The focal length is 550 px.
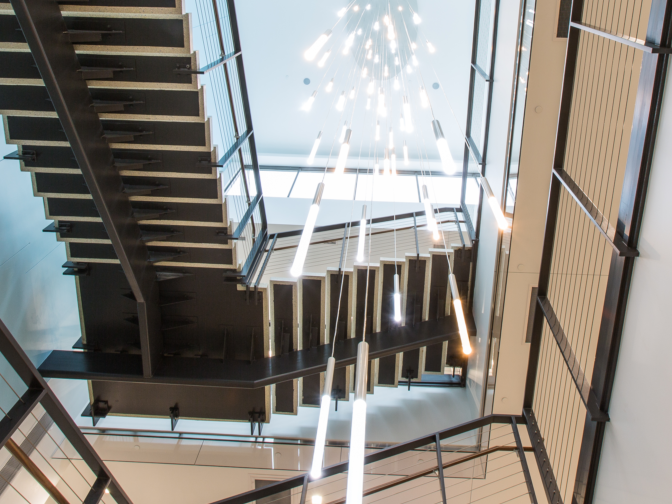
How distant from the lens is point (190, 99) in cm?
403

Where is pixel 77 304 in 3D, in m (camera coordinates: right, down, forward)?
(-2.75, 0.56, 6.15)

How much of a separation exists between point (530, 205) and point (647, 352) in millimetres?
2057

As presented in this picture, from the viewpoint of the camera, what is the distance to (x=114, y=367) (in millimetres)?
5328

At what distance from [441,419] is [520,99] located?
3.59m

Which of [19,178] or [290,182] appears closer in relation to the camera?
[19,178]

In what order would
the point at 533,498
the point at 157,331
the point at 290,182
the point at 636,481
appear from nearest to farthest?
the point at 636,481 < the point at 533,498 < the point at 157,331 < the point at 290,182

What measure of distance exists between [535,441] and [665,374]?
6.43ft

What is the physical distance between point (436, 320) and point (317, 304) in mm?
1247

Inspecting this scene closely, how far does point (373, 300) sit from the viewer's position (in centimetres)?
563

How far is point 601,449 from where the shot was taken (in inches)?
109

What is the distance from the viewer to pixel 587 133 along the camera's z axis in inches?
132

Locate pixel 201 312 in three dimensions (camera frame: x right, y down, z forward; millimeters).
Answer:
(-1289, 580, 5467)

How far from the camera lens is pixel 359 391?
224cm

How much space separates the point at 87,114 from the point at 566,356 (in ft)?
11.6

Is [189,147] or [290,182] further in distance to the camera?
[290,182]

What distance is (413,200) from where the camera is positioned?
7.23 metres

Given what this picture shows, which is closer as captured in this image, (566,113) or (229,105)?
(566,113)

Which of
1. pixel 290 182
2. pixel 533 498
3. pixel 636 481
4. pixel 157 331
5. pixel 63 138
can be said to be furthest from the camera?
pixel 290 182

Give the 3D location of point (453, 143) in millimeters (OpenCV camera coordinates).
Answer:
(1679, -1546, 7770)

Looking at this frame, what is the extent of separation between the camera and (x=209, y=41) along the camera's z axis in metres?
4.52

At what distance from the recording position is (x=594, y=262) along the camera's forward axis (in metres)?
3.28

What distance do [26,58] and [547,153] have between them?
12.0 feet
